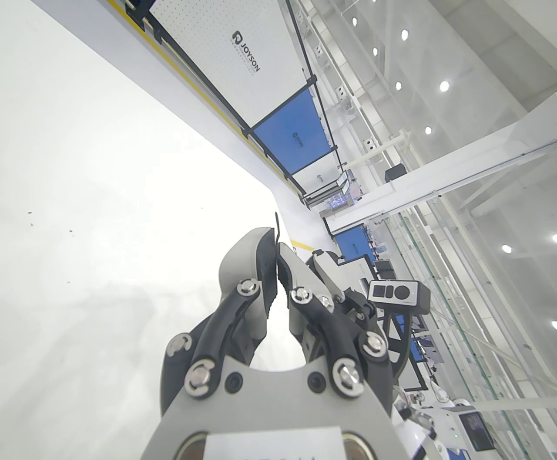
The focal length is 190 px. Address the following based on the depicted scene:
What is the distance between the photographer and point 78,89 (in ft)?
0.76

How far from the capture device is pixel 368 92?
4.13 metres

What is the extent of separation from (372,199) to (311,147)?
136.1 cm

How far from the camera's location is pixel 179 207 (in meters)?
0.32

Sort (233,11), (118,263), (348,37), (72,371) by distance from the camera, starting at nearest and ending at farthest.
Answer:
(72,371) → (118,263) → (233,11) → (348,37)

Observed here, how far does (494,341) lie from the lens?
3653 mm

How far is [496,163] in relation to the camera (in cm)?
215.2

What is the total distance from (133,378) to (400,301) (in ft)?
0.96

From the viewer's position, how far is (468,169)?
2.32 meters

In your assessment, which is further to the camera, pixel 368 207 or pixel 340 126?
pixel 340 126

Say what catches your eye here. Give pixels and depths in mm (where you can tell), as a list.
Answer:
- thin black zip tie [277,221]
- white table [87,153]: 218 mm

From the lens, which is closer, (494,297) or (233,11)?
(233,11)

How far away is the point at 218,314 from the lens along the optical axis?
7.9 cm

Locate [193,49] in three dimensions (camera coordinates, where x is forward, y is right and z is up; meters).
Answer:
(1.504, -0.611, 1.429)

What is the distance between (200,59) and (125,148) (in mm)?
1874

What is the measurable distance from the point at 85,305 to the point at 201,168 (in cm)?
30.7

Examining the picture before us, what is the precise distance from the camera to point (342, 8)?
162.00 inches

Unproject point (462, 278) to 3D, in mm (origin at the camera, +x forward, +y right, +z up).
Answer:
(3896, 3815, -883)
